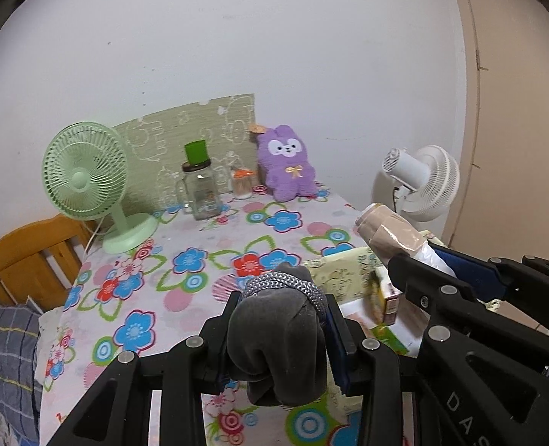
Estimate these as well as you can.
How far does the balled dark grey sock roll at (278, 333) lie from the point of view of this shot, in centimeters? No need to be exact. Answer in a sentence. The balled dark grey sock roll at (278, 333) lies at roughly 7 centimeters from the camera.
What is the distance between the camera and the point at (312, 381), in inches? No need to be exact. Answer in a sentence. The estimated depth of the point at (312, 381) from the camera is 3 inches.
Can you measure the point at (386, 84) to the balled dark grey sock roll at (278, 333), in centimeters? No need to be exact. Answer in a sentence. Going straight from the point at (386, 84) to the balled dark grey sock roll at (278, 333) covers 90 centimeters.
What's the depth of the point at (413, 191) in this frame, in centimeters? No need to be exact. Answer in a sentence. From the viewpoint of this photo, the point at (413, 191) is 71 centimeters away.
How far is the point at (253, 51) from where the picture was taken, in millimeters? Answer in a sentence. The point at (253, 51) sits 521 millimeters from the camera.
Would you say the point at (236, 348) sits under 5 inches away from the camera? yes
